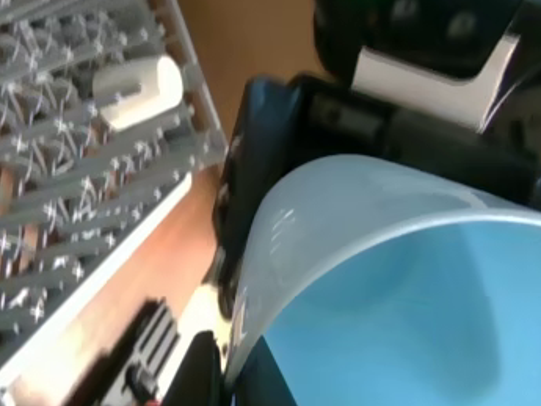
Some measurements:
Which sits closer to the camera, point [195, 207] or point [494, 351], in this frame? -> point [494, 351]
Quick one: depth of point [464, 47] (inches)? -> 6.8 inches
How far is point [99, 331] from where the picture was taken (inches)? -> 21.1 inches
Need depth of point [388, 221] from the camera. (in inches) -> 2.9 inches
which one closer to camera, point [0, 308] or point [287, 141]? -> point [287, 141]
